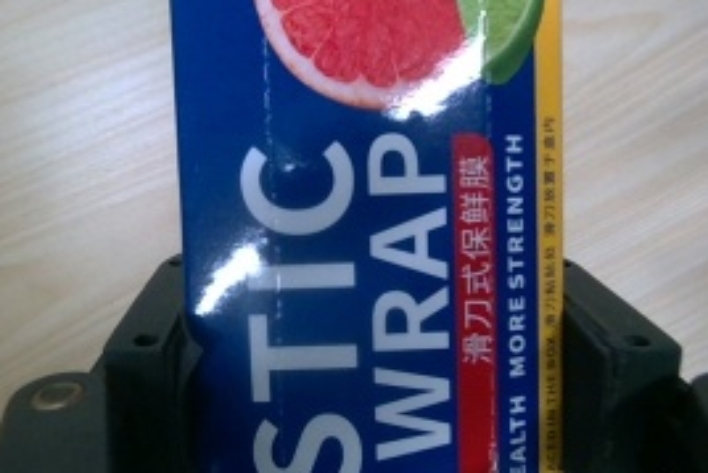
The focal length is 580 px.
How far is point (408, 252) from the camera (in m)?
0.079
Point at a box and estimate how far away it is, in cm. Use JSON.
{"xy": [365, 48], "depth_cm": 7.8}
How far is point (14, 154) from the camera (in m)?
0.235
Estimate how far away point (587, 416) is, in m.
0.076
